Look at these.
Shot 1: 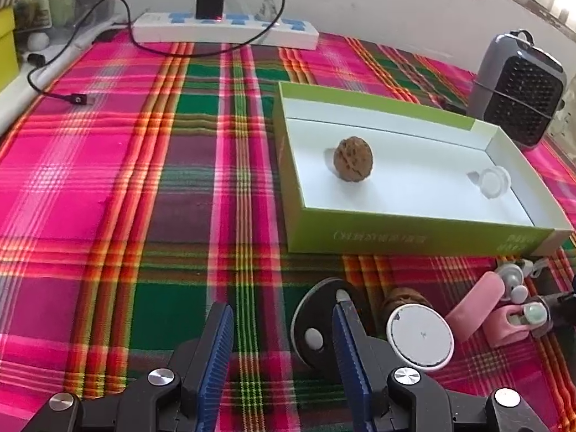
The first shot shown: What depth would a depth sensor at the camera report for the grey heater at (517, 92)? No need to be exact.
about 297 millimetres
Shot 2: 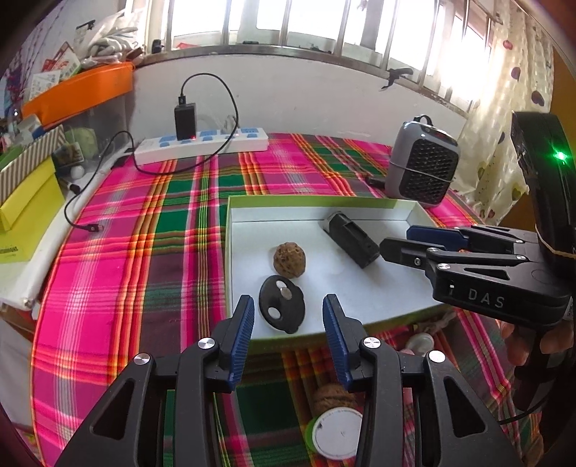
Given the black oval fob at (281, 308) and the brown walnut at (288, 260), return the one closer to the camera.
the black oval fob
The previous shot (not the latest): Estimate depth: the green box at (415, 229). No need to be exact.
about 181 millimetres
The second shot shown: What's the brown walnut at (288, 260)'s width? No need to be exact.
about 27 millimetres
